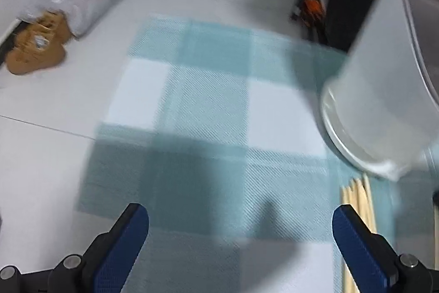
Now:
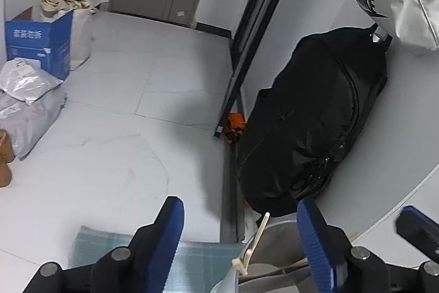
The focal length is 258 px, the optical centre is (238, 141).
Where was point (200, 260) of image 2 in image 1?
[308, 59]
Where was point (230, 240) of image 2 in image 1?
hidden
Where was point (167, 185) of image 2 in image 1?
hidden
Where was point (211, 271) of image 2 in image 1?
[322, 74]
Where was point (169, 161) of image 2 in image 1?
hidden
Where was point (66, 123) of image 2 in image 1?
[129, 5]
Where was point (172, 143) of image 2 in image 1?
[246, 21]
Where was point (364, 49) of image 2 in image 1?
out of view
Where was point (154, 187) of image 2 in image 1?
hidden
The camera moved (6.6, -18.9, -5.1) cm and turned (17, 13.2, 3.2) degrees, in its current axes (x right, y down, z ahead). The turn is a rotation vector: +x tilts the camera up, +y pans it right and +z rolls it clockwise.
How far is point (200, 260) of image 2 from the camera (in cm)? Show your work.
Same point in image 1: (308, 59)
Lens distortion: too large to triangulate
Estimated depth ~ 35.5 cm
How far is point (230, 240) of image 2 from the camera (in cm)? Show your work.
Same point in image 1: hidden, so can't triangulate
Estimated depth ~ 85.3 cm
